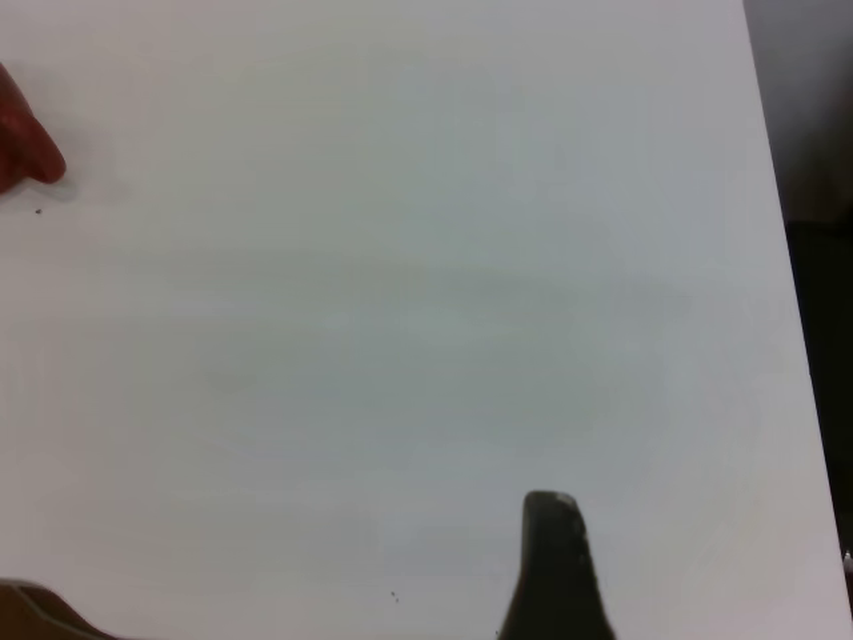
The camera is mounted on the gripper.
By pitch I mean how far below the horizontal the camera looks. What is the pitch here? 61 degrees.
